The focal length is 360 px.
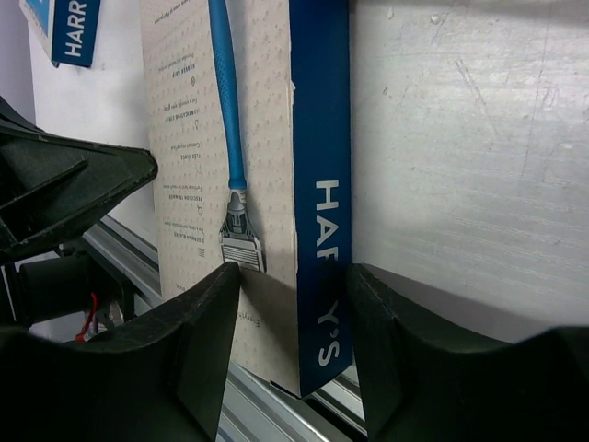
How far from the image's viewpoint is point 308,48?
4.87 inches

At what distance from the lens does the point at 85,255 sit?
0.39 metres

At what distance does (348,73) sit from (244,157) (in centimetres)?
5.1

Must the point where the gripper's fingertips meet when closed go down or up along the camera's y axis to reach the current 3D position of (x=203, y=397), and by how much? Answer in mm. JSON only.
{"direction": "down", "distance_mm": 27}

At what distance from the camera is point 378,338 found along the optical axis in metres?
0.09

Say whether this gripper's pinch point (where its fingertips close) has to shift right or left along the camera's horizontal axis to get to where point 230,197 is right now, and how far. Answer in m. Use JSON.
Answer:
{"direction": "left", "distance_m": 0.022}

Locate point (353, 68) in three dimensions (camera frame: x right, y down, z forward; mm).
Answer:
(24, -59, 140)

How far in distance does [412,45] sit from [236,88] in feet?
0.21

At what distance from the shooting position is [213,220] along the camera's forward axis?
161mm

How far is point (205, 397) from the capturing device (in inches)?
3.77

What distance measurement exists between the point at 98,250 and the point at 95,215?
0.21 meters

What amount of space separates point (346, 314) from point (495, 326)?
55 millimetres

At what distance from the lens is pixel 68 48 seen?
12.56 inches

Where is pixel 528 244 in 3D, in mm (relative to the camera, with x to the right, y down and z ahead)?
(69, 7, 105)

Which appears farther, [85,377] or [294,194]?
[294,194]

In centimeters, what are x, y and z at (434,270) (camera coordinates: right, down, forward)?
(5.0, 1.8, 12.6)

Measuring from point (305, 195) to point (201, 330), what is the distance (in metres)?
0.06

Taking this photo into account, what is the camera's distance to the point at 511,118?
0.10 metres

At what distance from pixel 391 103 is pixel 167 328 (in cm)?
10.5

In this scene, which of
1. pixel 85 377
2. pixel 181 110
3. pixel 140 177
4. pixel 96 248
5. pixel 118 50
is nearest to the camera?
pixel 85 377

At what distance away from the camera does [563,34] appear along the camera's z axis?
0.09 metres

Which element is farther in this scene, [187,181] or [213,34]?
[187,181]

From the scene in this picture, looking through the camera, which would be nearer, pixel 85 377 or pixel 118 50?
pixel 85 377

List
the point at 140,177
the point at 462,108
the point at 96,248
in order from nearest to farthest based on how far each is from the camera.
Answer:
the point at 462,108 < the point at 140,177 < the point at 96,248

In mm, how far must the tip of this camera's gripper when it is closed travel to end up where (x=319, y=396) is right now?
79

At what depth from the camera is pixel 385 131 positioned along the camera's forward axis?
0.13 meters

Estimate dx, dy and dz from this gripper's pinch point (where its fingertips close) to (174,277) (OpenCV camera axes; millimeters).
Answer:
(-61, 13, 47)
